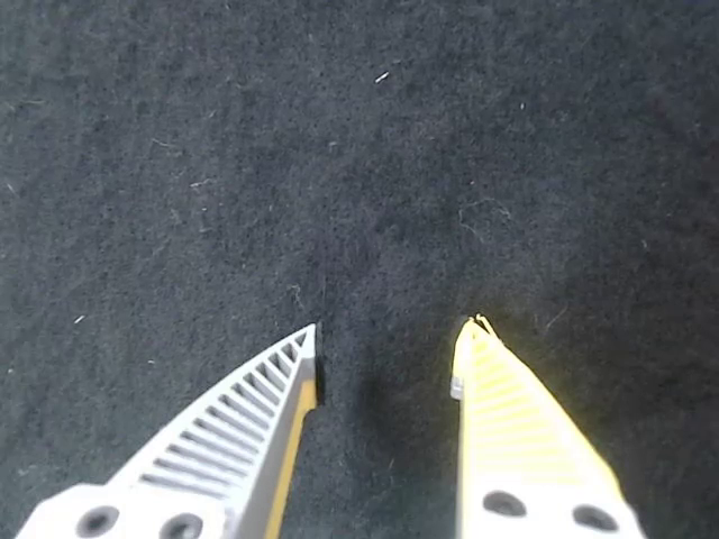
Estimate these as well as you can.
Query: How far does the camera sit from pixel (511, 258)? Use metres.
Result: It's about 0.135 m away.
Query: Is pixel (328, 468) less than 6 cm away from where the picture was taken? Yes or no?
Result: No.
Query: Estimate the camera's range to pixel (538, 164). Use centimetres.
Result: About 13.7 cm.
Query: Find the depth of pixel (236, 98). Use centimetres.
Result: 15.7 cm.
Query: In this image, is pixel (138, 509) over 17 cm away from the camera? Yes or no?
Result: No.
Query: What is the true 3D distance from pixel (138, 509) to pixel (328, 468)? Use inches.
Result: 2.8 in or so.
